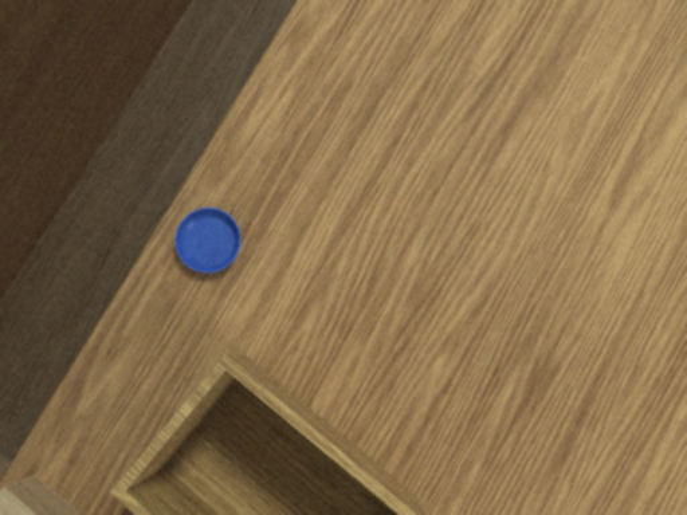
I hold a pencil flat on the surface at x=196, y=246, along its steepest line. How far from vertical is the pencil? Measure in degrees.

90

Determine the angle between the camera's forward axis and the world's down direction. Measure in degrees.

7

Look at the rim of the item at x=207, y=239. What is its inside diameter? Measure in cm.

4.8

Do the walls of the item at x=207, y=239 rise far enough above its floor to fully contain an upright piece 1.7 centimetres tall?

nope

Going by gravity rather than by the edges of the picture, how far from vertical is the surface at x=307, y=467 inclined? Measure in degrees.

90

